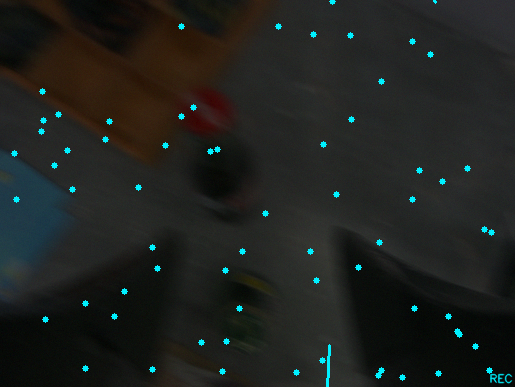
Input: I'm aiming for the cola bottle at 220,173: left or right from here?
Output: Left for the cola bottle at 220,173.
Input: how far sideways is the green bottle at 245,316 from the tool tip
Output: 0.8 cm to the left or so.
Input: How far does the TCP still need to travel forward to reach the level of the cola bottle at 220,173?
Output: Still 6.5 cm.
